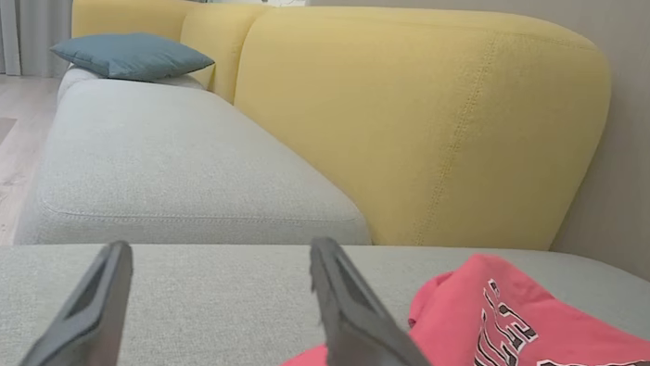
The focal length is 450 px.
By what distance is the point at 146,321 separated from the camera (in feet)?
1.05

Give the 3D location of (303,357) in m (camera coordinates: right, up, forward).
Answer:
(-0.014, -0.119, 0.307)

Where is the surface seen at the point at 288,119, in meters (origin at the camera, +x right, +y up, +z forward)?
(-0.098, 0.167, 1.221)

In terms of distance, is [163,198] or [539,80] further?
[539,80]

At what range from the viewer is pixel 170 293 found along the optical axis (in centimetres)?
36.6

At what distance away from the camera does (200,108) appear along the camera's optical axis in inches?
48.31

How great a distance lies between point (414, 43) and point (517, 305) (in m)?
0.52

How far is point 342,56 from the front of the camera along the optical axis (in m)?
1.01

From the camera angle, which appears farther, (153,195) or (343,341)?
(153,195)

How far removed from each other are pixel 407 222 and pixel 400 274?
0.30 m

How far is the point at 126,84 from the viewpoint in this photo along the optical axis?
1382mm

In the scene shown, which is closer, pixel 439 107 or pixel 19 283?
pixel 19 283

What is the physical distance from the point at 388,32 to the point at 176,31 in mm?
2087

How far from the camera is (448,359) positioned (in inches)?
11.52

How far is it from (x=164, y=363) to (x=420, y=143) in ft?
1.90

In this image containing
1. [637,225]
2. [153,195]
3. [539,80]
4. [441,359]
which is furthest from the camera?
[637,225]

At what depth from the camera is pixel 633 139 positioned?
2.737 feet

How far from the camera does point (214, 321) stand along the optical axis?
1.120 feet

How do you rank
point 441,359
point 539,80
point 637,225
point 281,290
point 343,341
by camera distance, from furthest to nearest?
1. point 637,225
2. point 539,80
3. point 281,290
4. point 441,359
5. point 343,341

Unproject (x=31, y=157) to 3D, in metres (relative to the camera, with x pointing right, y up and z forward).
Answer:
(-1.122, 0.110, 1.559)

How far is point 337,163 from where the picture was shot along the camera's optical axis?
98.5cm

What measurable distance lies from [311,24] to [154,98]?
472 millimetres

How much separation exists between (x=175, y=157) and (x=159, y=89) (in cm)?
78.7
